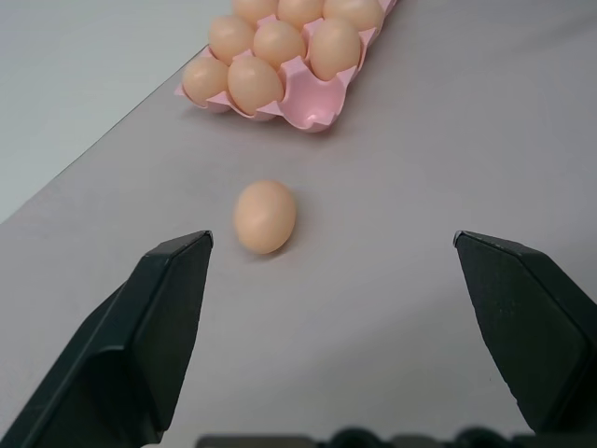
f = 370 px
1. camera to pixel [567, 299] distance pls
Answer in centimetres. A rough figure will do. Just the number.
7
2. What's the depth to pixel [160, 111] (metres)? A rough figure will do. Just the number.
0.34
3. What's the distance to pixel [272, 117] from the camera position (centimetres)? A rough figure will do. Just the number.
27
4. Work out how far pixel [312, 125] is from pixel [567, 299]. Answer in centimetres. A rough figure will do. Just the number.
21
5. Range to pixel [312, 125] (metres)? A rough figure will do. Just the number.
0.26
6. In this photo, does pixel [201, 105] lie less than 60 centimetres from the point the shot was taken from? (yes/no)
Yes.
